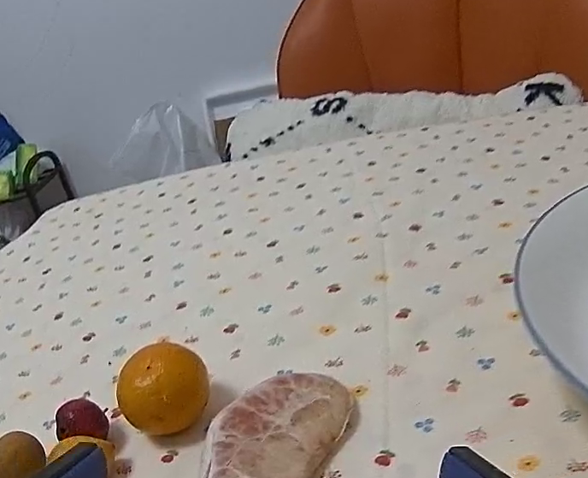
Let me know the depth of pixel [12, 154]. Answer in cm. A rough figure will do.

Depth: 185 cm.

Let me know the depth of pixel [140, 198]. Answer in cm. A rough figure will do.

Depth: 53 cm.

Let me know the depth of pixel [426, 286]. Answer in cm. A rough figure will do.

Depth: 31 cm.

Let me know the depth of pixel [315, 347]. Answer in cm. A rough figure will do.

Depth: 29 cm.

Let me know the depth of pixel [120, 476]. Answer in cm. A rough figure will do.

Depth: 24 cm.

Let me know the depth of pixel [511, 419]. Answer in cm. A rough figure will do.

Depth: 22 cm.

